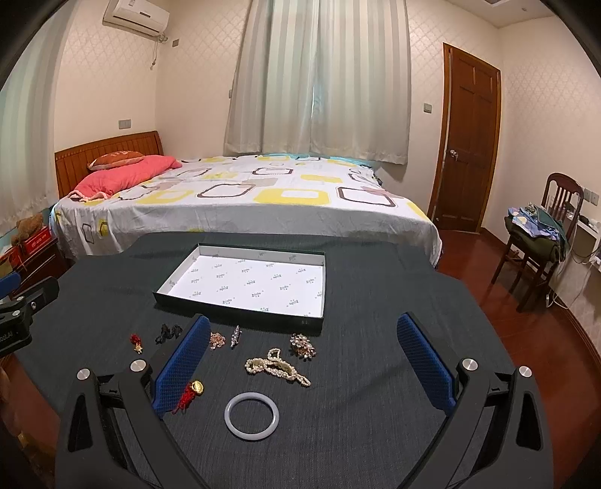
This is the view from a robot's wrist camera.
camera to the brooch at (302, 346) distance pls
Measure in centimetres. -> 32.5 centimetres.
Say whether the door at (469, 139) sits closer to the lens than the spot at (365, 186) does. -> No.
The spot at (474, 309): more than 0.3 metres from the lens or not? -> Yes.
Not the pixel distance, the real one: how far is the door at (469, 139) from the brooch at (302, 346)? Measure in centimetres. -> 246.8 centimetres.
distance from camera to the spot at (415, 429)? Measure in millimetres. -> 206 millimetres.
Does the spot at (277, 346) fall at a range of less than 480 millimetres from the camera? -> Yes.
